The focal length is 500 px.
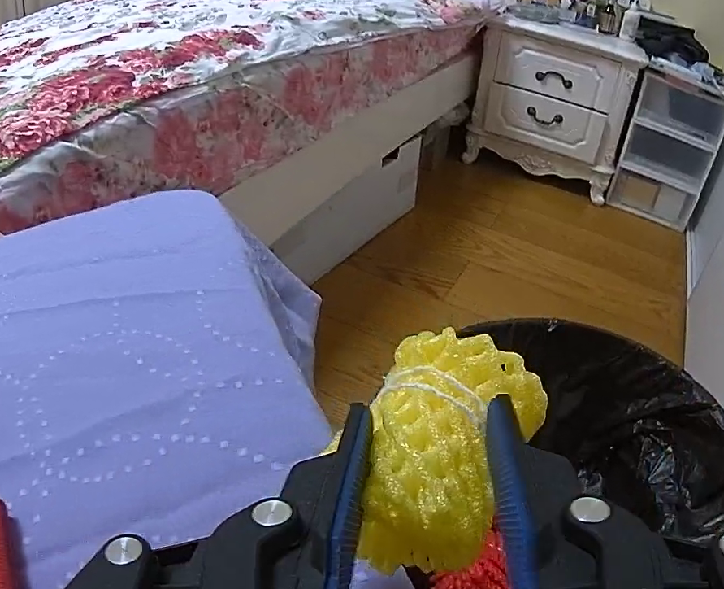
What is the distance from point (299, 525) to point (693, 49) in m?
1.722

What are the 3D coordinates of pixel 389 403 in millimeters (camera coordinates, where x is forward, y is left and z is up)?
(123, -7, -27)

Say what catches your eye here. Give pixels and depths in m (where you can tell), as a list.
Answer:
- black-lined trash bin (666, 399): 0.324 m
- floral cover (162, 73): 0.617 m
- white nightstand (552, 98): 1.447 m
- yellow foam net (447, 464)
- purple-covered table (97, 350): 0.231 m

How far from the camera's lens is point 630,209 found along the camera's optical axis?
1566mm

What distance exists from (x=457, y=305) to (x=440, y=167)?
2.284 ft

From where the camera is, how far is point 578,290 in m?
1.246

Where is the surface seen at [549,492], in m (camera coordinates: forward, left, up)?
(0.079, -0.033, -0.036)

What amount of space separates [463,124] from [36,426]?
1.734 metres

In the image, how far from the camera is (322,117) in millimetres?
928

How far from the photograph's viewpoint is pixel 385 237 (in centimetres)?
139.2

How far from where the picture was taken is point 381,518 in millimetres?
106

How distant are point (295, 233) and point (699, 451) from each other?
906 millimetres

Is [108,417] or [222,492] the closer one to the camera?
[222,492]

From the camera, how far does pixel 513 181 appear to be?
5.498 ft

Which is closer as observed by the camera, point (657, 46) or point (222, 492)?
point (222, 492)

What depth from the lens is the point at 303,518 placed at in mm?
79

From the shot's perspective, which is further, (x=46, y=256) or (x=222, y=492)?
(x=46, y=256)

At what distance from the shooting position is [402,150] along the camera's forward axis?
51.60 inches
